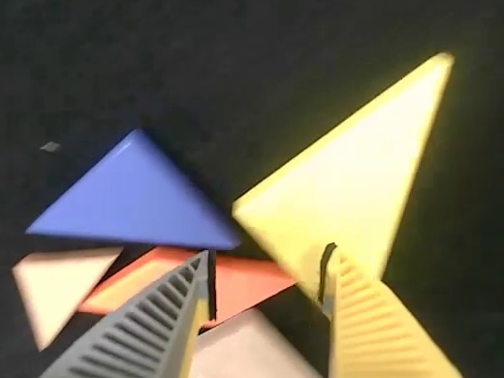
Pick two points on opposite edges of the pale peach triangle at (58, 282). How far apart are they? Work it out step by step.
Physical size ≈ 2.6 cm
Endpoints: (25, 257), (82, 300)
Apparent size = √((82 − 25)² + (300 − 257)²) = 71 px
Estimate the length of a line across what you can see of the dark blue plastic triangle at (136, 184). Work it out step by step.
Physical size ≈ 3.7 cm
Endpoints: (132, 241), (141, 131)
Apparent size = √((141 − 132)² + (241 − 131)²) = 110 px
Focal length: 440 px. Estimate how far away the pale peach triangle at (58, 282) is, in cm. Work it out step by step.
Depth = focal length × physical size ÷ apparent size = 440 × 2.6 ÷ 71 = 16.1 cm
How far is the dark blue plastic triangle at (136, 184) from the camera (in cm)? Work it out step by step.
Depth = focal length × physical size ÷ apparent size = 440 × 3.7 ÷ 110 = 14.8 cm
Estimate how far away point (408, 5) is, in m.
0.12
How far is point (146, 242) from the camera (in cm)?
15.0
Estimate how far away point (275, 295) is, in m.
0.16
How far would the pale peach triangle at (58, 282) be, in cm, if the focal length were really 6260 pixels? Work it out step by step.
Depth = focal length × physical size ÷ apparent size = 6260 × 2.6 ÷ 71 = 229.2 cm
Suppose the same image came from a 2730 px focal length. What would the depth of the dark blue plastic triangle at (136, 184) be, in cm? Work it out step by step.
Depth = focal length × physical size ÷ apparent size = 2730 × 3.7 ÷ 110 = 91.8 cm
